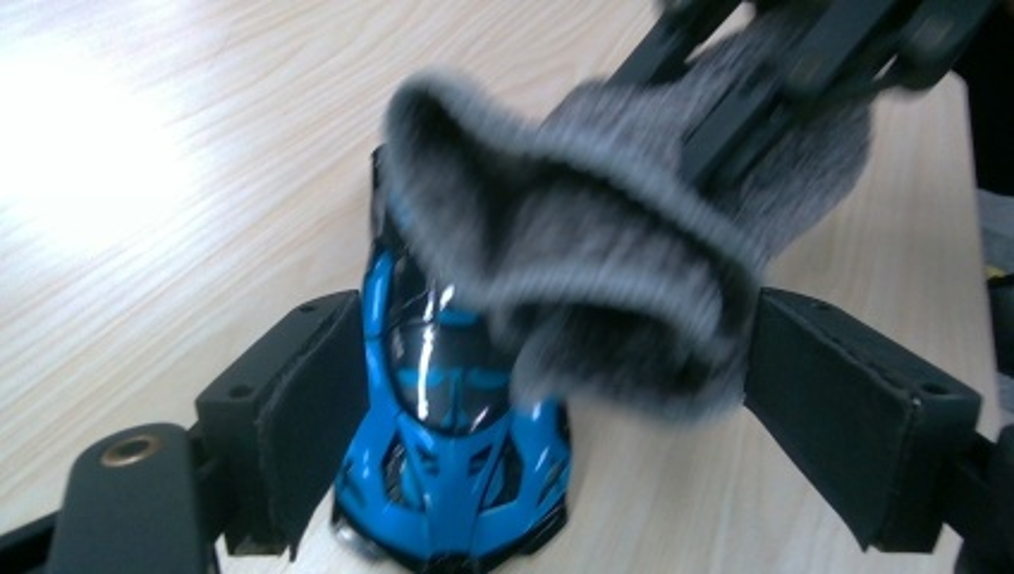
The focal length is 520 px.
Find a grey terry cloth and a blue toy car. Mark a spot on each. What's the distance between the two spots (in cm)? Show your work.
Grey terry cloth: pixel (603, 261), depth ≈ 9.2 cm
Blue toy car: pixel (453, 479), depth ≈ 13.9 cm
Gap across the image ≈ 6.4 cm
Depth gap = 13.9 - 9.2 = 4.7 cm
Distance = √(gap across the image² + depth gap²) = √(6.4² + 4.7²) = 7.9 cm
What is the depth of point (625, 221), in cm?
9.7
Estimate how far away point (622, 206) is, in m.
0.098
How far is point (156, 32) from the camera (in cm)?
29.4
